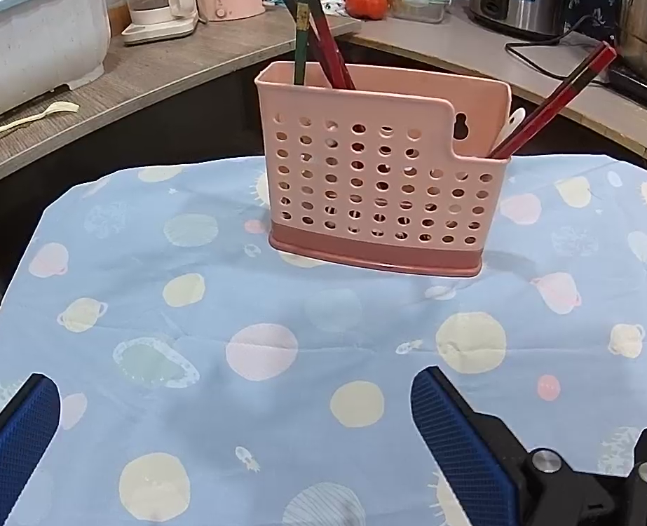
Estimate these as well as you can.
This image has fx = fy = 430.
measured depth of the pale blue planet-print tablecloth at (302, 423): 260 millimeters
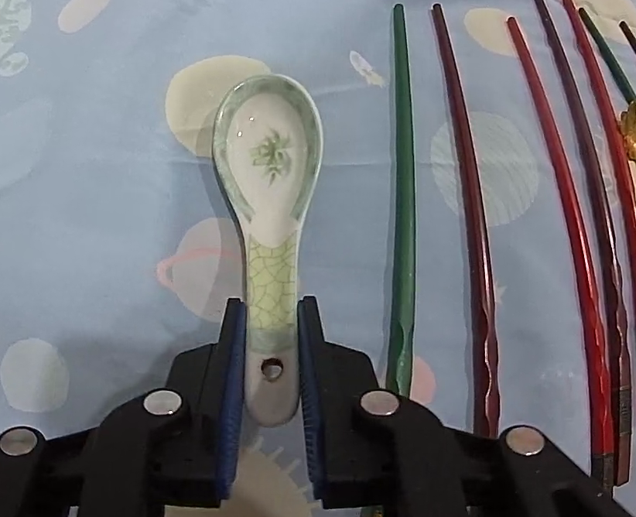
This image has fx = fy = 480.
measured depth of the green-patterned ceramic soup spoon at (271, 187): 156 millimeters
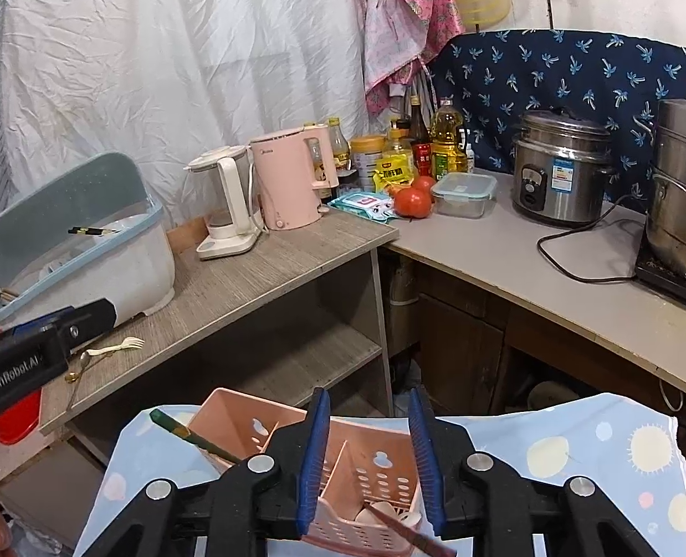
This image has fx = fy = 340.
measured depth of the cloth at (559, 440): 290 millimeters
